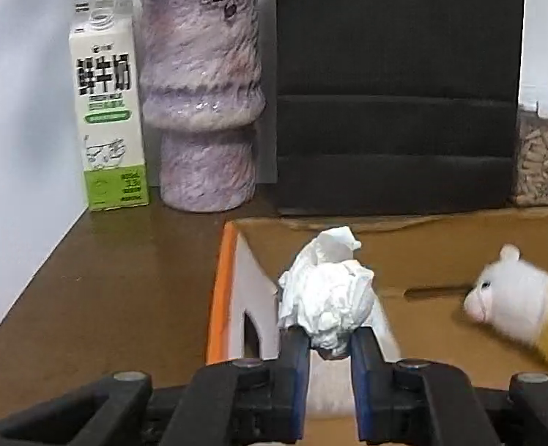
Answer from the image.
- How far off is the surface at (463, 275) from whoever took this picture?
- 42.3cm
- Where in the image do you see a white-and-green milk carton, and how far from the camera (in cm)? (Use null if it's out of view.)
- (108, 109), 57.0cm
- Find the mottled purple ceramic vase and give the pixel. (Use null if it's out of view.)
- (201, 102)
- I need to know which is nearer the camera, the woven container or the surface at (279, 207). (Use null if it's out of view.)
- null
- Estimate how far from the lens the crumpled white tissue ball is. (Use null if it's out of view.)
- 14.4cm
